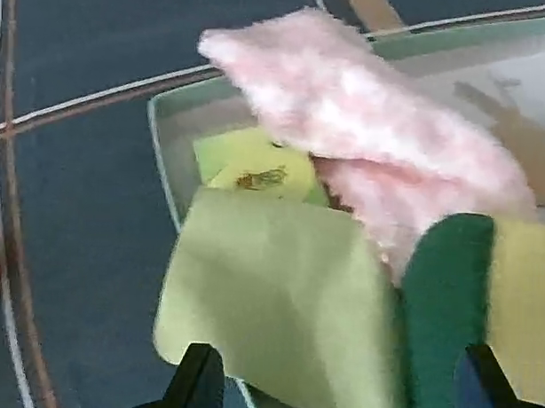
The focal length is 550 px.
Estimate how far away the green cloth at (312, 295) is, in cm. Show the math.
Physical size ≈ 7.3 cm
Edges: (267, 393), (350, 216)
Size in pixels = sqrt((350 - 267)^2 + (393 - 216)^2) = 195 px
Distance from the camera = focal length * physical size / size in pixels = 550 * 7.3 / 195 = 20.6 cm
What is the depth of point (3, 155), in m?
0.231
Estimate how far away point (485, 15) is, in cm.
34.8
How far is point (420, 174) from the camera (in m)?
0.221
